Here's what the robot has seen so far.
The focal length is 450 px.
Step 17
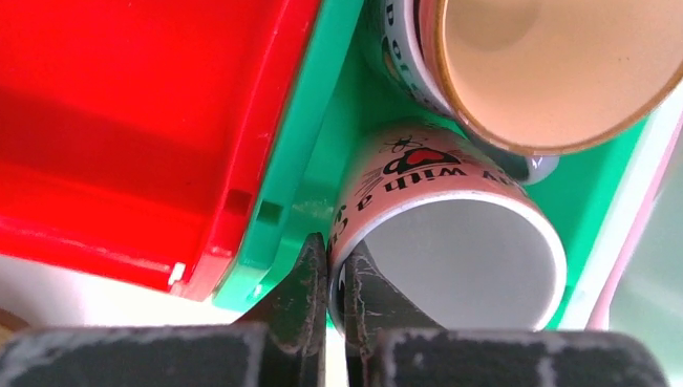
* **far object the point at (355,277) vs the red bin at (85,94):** the red bin at (85,94)
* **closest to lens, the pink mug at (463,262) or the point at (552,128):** the point at (552,128)
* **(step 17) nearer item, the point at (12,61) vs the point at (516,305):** the point at (516,305)
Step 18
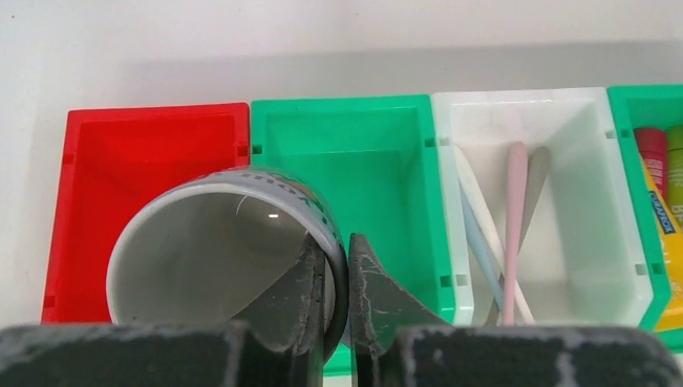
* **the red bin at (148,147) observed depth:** 337 millimeters
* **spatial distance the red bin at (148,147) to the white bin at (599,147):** 319 millimeters
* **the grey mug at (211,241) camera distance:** 161 millimeters
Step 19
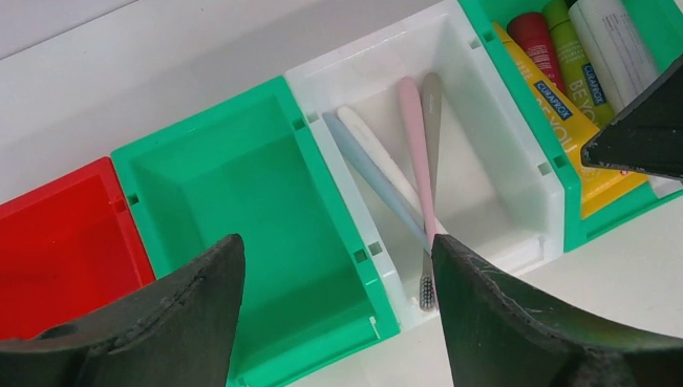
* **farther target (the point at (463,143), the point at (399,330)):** the point at (463,143)
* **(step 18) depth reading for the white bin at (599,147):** 298 millimeters
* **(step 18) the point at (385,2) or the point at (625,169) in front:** the point at (625,169)
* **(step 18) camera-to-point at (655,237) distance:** 276 millimeters
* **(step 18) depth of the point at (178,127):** 307 millimeters
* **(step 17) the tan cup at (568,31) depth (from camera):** 124 millimeters
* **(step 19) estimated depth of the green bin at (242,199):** 349 millimeters
